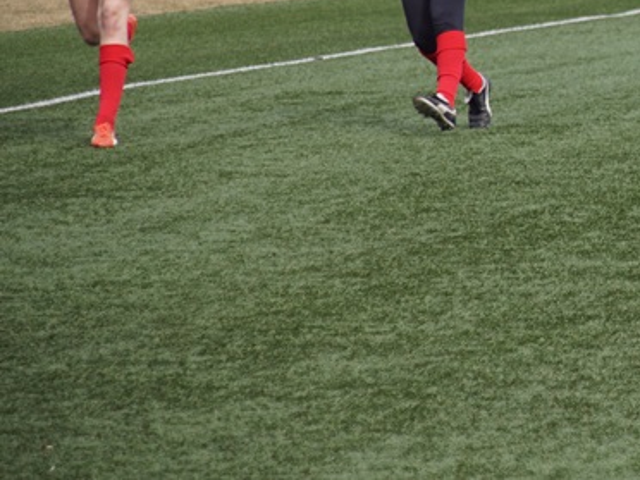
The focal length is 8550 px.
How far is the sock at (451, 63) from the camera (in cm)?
3460.0
